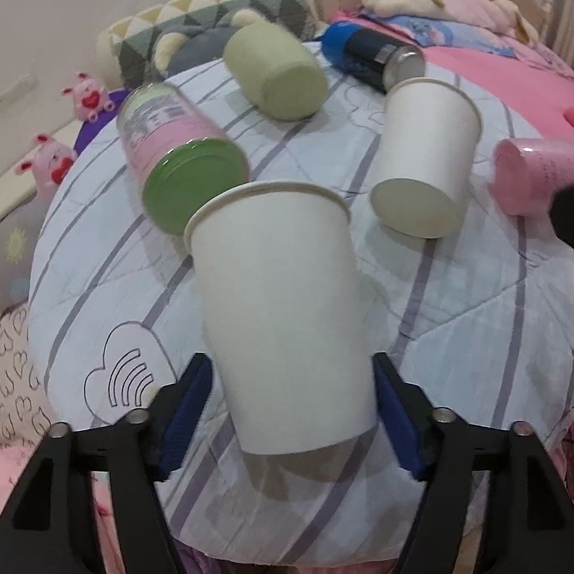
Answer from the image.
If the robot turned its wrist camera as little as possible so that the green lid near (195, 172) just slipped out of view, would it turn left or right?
Right.
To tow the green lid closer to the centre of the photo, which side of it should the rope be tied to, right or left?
Right.
